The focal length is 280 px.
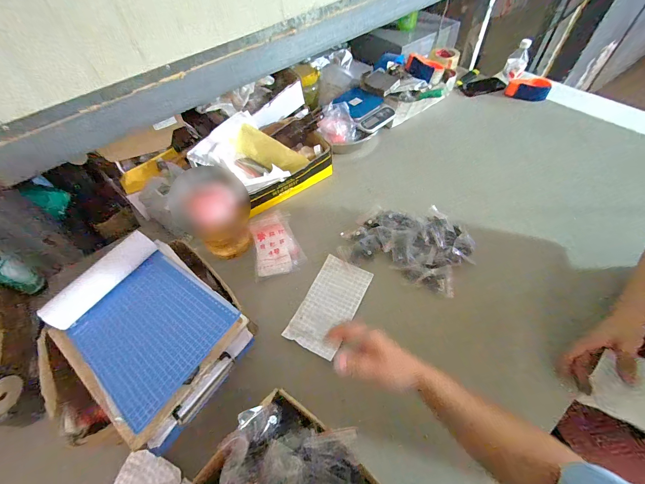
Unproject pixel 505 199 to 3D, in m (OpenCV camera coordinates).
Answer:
(0.891, -0.205, 1.364)

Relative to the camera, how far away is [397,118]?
100.4cm

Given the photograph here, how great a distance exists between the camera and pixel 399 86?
3.217 feet

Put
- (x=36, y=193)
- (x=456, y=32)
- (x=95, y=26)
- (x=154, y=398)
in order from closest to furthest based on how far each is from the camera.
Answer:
1. (x=154, y=398)
2. (x=95, y=26)
3. (x=36, y=193)
4. (x=456, y=32)

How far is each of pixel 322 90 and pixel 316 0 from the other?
0.371 meters

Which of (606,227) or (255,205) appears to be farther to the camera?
(606,227)

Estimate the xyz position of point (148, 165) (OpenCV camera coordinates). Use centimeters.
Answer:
(-54.3, -23.8, 87.6)

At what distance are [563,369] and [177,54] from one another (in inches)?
42.51

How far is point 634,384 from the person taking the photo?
0.476 m

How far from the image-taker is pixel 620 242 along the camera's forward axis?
3.485 feet

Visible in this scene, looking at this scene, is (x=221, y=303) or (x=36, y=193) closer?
(x=221, y=303)

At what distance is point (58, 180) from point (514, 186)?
5.679 feet

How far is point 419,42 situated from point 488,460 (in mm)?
1657

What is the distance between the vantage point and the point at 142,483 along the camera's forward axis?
49.0 cm

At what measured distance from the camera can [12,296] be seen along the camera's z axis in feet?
2.317

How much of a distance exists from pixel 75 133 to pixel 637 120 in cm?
207.1

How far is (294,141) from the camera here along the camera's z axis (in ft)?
3.212

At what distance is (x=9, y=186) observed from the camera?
722 mm

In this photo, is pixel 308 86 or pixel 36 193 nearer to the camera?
pixel 36 193

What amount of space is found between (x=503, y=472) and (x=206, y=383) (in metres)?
0.433

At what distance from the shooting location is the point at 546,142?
3.761 ft

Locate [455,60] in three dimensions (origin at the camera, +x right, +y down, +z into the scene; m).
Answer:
(0.557, -0.760, 1.176)

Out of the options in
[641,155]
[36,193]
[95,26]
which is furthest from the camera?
[641,155]
